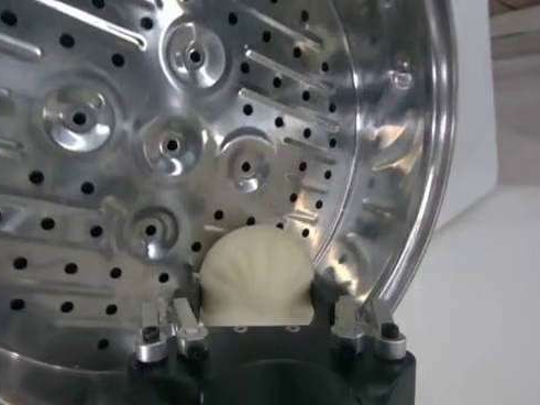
The distance from the camera to the bun at x=255, y=275 is 230 mm.
Between the spot at x=232, y=372 and the spot at x=450, y=337, the greater distance from the camera belongs to the spot at x=450, y=337.
The spot at x=55, y=138 and the bun at x=255, y=275 are 138 mm apart.
The spot at x=287, y=309 is at a depth of 230 mm.
Between the spot at x=489, y=233 and the spot at x=450, y=337, the distance is 220 mm.
The distance from the spot at x=287, y=309 to the spot at x=266, y=28 is 176 mm.
